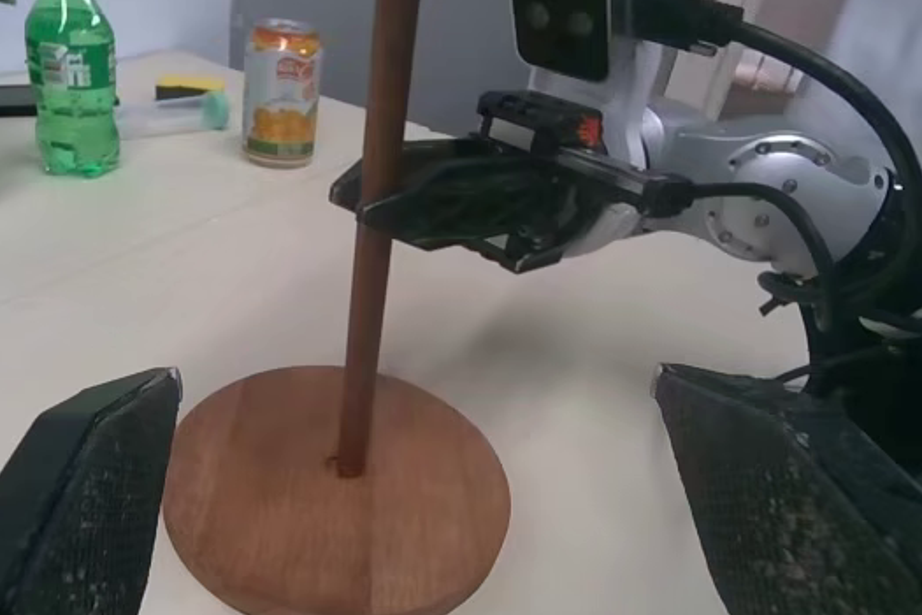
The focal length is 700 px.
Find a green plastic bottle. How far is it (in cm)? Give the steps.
Pixel: (71, 67)
Edges: (27, 61), (115, 58)
Span in the image = sqrt((115 - 27)**2 + (61 - 58)**2) = 88 px
Real span ~ 5.8 cm
Distance = focal length * real span / span in the image = 700 * 5.8 / 88 = 46.1 cm
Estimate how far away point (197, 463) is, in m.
0.271
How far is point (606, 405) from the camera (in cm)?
35.3
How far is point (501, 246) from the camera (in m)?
0.257
